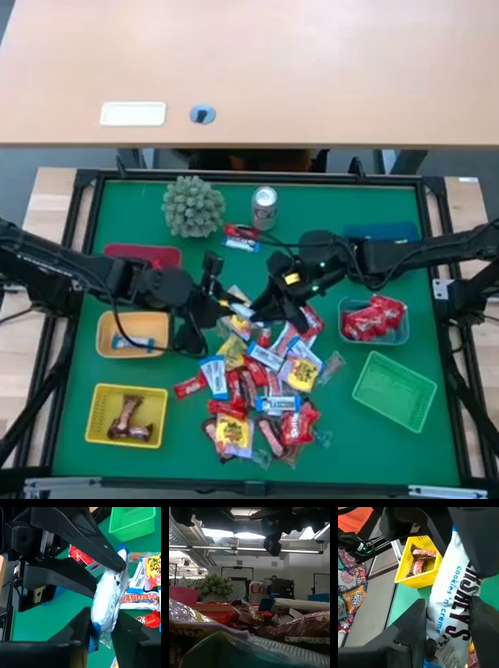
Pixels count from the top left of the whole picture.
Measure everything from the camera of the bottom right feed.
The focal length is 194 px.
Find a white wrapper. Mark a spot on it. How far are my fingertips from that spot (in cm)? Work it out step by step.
Where the fingertips would meet: pixel (446, 609), depth ≈ 10.9 cm
White wrapper: pixel (458, 607), depth ≈ 9.8 cm
Ahead = object depth - fingertip depth = 9.8 - 10.9 = -1.1 cm
Right of the fingertips ≈ 0.5 cm
Down from the fingertips ≈ -0.3 cm
Total distance = √(ahead² + right² + down²) = √((-1.1)² + 0.5² + (-0.3)²) = 1.2 cm
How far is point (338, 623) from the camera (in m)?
2.333
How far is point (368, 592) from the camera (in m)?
2.628
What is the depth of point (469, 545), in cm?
9.6
